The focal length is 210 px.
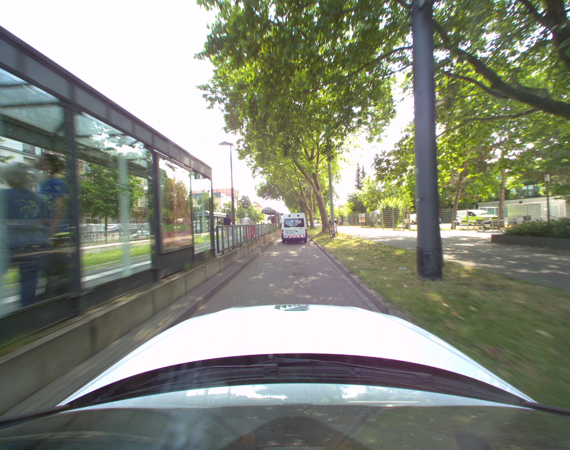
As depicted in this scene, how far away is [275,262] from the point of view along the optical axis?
332 inches

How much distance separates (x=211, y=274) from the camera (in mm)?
5684

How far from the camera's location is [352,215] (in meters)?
35.4

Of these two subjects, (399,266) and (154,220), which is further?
(399,266)

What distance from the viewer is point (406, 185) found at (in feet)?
148

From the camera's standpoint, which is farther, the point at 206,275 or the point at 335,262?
the point at 335,262

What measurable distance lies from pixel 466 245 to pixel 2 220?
12.0 meters

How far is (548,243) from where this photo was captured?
710cm

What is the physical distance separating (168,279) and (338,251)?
25.4 ft

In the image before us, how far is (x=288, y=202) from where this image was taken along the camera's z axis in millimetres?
58245

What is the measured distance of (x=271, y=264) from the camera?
8.04 meters

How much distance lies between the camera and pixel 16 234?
1970 millimetres

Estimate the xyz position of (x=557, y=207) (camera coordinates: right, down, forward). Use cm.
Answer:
(2268, -140, 1804)

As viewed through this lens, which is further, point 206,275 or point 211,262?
point 211,262

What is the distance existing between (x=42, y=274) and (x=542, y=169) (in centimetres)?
3524

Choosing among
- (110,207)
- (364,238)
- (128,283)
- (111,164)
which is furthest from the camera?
(110,207)

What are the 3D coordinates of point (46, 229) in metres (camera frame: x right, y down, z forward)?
(-2.64, 0.06, 2.32)

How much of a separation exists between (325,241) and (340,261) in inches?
312

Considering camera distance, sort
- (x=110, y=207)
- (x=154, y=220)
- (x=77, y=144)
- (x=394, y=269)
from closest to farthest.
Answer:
(x=77, y=144)
(x=154, y=220)
(x=394, y=269)
(x=110, y=207)

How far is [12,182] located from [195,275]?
327 centimetres

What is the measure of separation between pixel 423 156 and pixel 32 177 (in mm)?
6408

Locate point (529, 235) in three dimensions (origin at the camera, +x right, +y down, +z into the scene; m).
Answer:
(8.72, 0.43, 7.72)

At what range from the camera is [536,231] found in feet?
24.7
